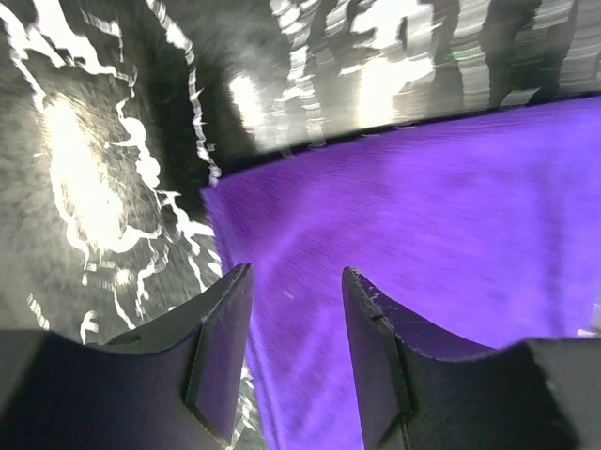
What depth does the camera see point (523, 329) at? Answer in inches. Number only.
11
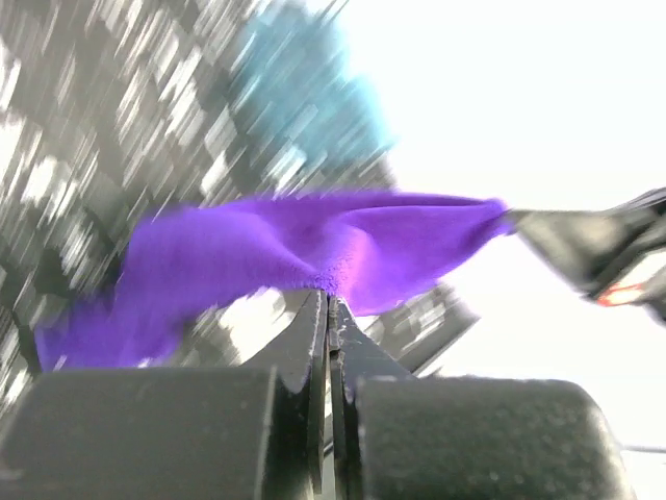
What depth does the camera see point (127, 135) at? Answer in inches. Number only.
20
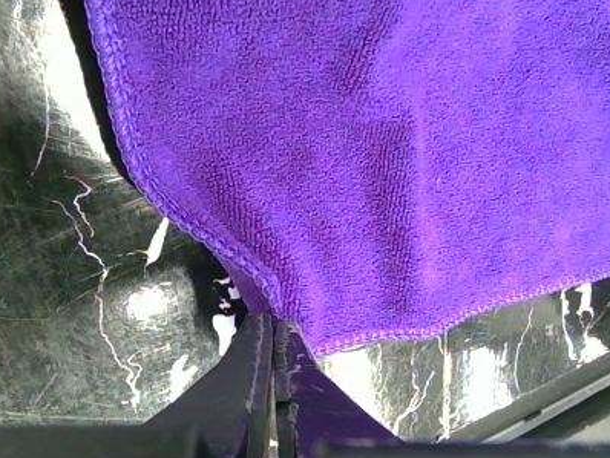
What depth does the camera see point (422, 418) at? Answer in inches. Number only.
9
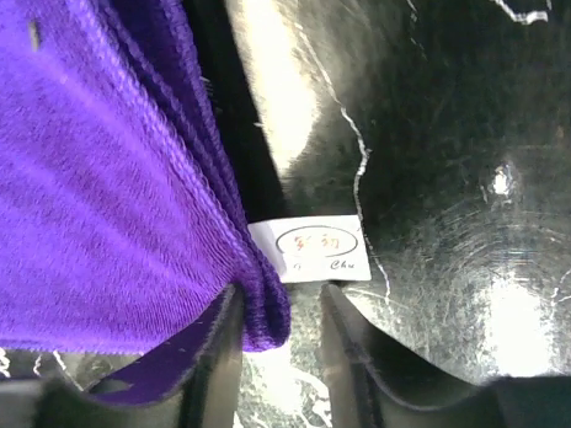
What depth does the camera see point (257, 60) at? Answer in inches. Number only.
5
